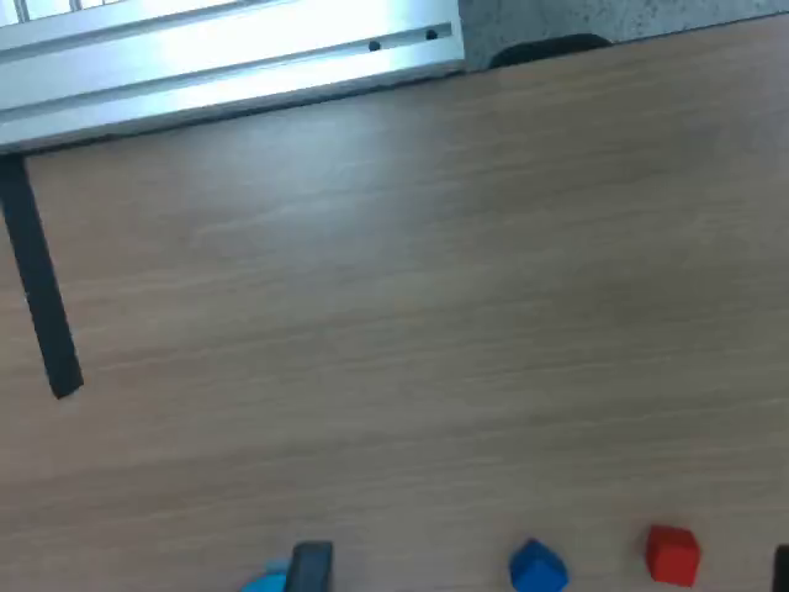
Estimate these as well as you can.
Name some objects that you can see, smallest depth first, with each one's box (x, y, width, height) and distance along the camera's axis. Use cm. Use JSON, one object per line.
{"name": "silver aluminum profile", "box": [0, 0, 465, 153], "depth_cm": 41.8}
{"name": "red cube", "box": [646, 525, 55, 62], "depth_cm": 46.3}
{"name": "black tape strip", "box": [0, 155, 83, 243], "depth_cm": 48.2}

